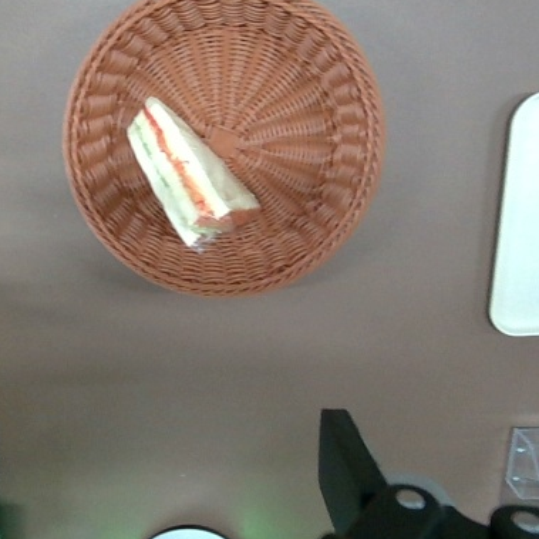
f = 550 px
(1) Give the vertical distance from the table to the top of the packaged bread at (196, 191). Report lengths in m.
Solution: approx. 0.129 meters
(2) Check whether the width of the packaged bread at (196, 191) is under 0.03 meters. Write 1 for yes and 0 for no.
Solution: 0
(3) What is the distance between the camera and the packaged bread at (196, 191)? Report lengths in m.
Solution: approx. 0.460 meters
